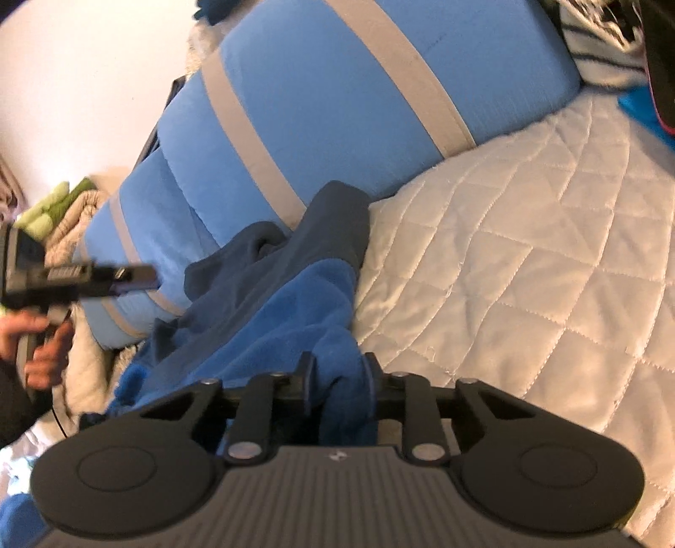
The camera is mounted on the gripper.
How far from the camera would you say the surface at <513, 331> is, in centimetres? 14.3 cm.
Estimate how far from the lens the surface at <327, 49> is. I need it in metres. 0.280 m.
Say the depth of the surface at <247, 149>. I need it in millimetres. 379 mm.
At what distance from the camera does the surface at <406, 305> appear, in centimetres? 22.4 cm.
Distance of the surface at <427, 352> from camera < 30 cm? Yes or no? Yes.
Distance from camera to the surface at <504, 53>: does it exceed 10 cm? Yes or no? Yes.
